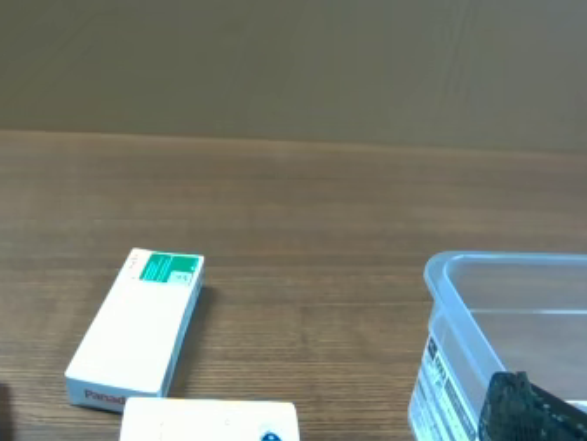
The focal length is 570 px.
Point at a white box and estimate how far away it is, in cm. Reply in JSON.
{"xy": [126, 358], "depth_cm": 30.0}
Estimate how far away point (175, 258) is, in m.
0.380
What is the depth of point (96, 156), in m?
0.571
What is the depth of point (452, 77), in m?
0.594
